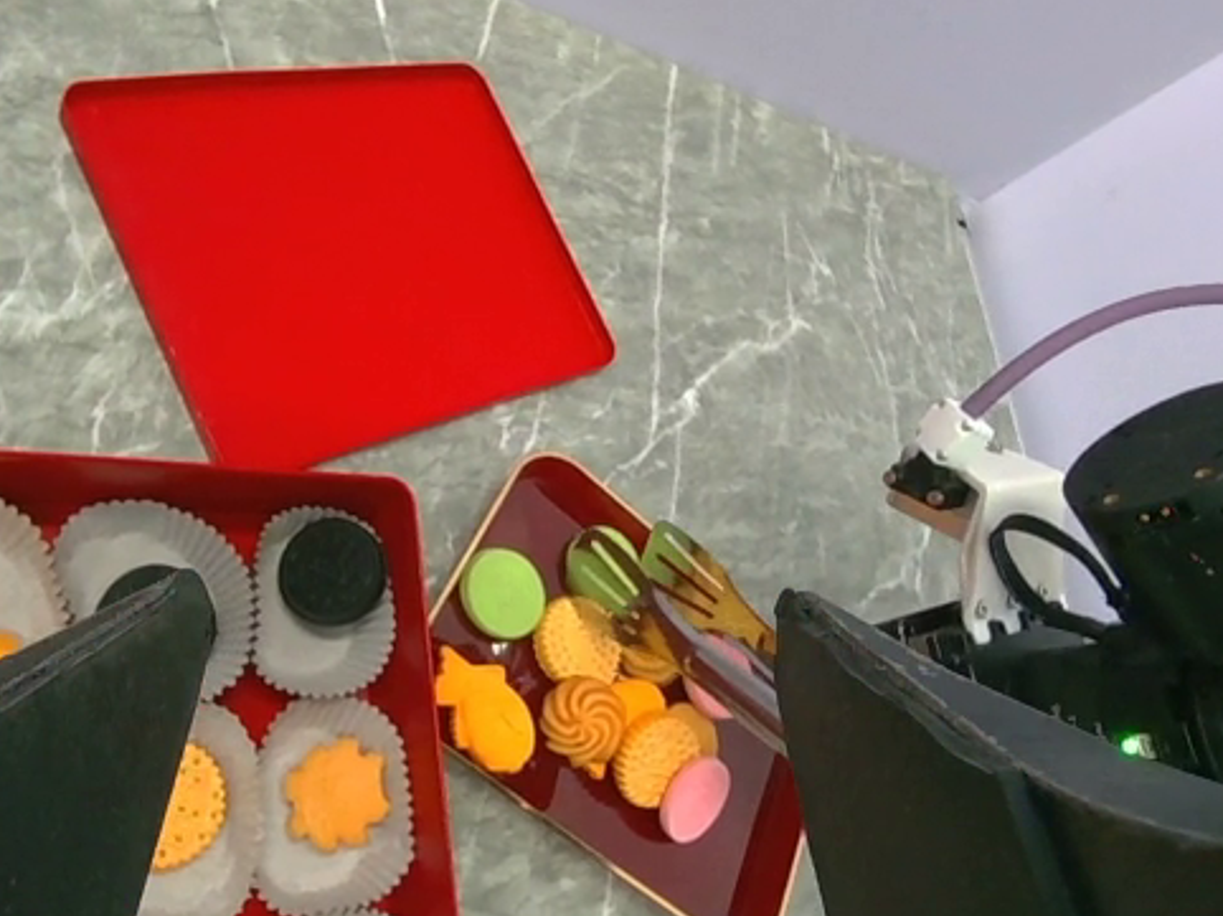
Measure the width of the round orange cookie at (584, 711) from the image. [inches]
1.6 inches
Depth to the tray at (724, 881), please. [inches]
19.9 inches
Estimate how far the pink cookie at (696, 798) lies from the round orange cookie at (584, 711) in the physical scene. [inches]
3.1 inches
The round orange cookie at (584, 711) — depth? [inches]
18.3 inches
